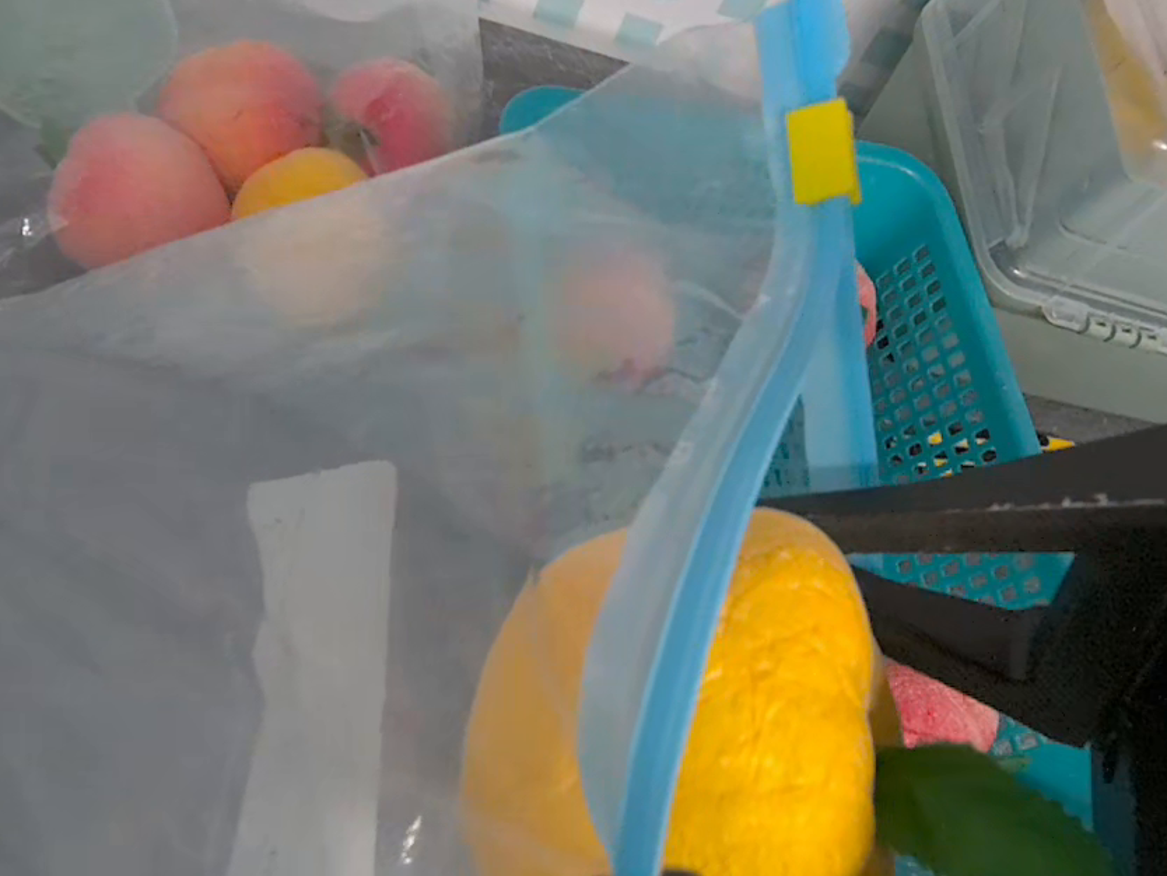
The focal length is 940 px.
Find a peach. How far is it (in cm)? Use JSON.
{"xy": [239, 95], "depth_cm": 43.1}
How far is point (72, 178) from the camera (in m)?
0.39
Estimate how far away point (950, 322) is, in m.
0.52
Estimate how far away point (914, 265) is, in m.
0.54
